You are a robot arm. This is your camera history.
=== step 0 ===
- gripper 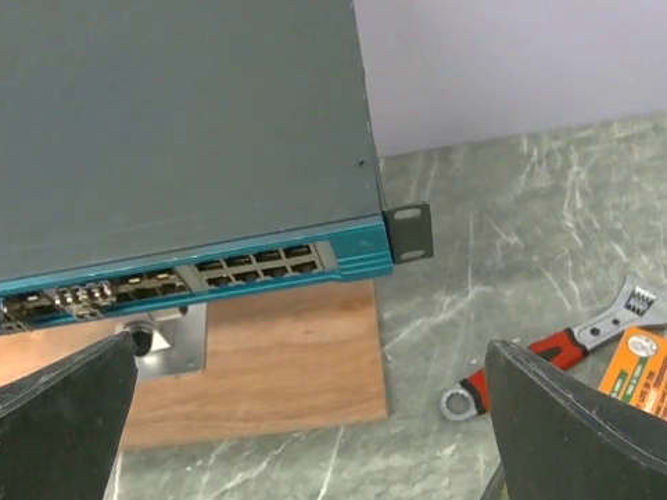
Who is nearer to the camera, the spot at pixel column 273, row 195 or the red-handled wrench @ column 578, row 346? The spot at pixel column 273, row 195.
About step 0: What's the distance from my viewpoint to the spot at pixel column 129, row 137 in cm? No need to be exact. 32 cm.
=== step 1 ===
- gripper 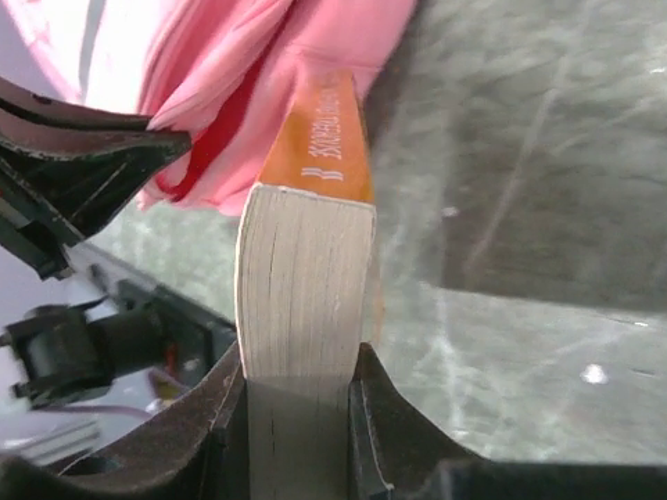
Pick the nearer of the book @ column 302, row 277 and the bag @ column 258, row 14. The book.
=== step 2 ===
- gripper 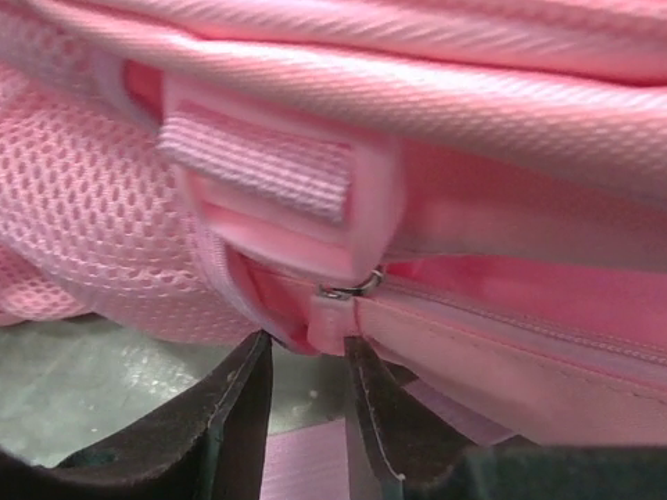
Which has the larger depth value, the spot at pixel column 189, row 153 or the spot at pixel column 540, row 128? The spot at pixel column 189, row 153.
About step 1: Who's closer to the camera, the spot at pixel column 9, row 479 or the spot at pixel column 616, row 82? The spot at pixel column 9, row 479.
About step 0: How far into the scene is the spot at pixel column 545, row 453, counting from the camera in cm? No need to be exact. 11 cm.
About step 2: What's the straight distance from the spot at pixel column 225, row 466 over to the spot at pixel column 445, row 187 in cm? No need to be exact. 5 cm.
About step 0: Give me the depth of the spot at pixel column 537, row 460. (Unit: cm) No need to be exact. 11 cm.
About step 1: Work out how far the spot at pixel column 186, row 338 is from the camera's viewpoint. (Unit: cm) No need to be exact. 57 cm.
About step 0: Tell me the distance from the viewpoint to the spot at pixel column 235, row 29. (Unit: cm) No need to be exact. 35 cm.
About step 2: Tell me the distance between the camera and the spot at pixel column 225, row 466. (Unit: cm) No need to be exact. 9 cm.
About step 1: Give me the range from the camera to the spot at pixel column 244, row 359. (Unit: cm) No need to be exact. 11 cm.
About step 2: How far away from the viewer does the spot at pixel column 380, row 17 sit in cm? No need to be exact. 7 cm.
